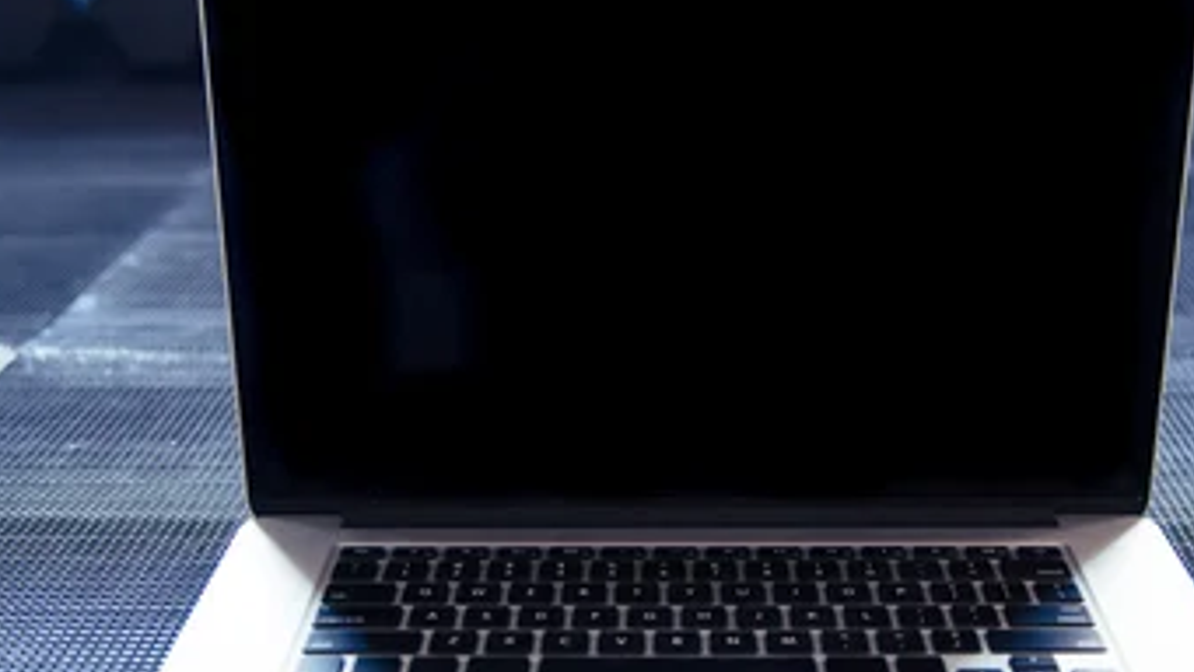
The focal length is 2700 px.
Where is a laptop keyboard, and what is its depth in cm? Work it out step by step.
Pixel: (702, 617)
Edge pixels: (316, 617), (1094, 624)
Apparent size = sqrt((1094 - 316)^2 + (624 - 617)^2) = 778 px
True size ≈ 26.9 cm
Distance = focal length * true size / apparent size = 2700 * 26.9 / 778 = 93.4 cm
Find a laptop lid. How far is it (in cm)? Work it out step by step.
Pixel: (702, 204)
Edge pixels: (225, 204), (1178, 197)
Apparent size = sqrt((1178 - 225)^2 + (204 - 197)^2) = 953 px
True size ≈ 33.8 cm
Distance = focal length * true size / apparent size = 2700 * 33.8 / 953 = 95.8 cm
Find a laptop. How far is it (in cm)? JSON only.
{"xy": [705, 421], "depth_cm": 98.1}
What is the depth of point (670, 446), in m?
0.982
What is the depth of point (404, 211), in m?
0.956
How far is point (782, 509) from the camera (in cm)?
98.4
